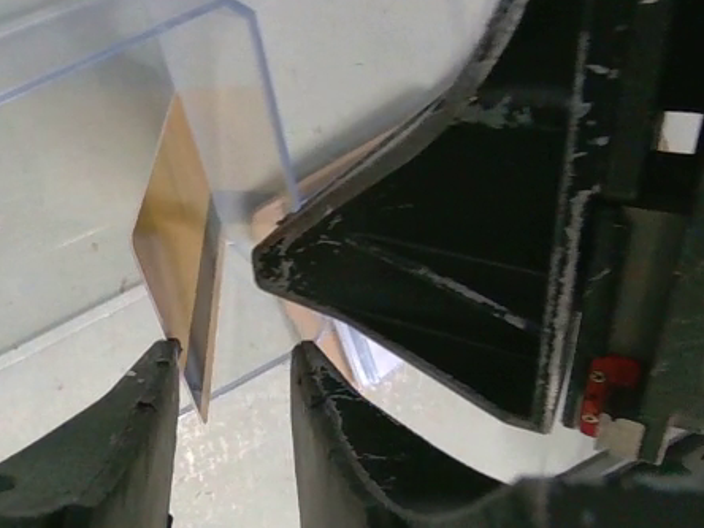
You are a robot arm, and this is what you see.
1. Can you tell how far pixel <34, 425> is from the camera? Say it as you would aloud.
twenty-two centimetres
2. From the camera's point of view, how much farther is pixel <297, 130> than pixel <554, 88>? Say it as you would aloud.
thirteen centimetres
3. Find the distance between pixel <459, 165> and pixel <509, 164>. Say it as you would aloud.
one centimetre
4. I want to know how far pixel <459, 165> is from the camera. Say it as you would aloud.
twelve centimetres
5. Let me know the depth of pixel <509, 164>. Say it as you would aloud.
twelve centimetres
